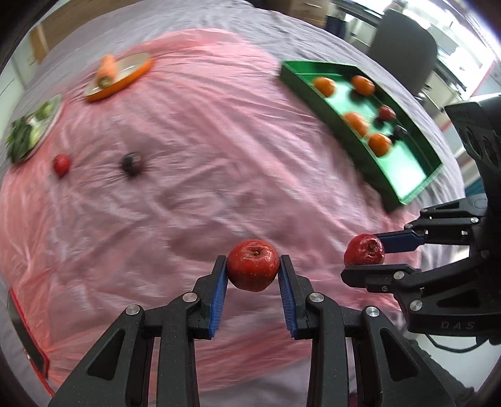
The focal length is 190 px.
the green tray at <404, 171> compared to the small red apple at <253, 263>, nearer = the small red apple
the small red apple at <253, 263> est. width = 2.9cm
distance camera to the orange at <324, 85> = 24.1cm
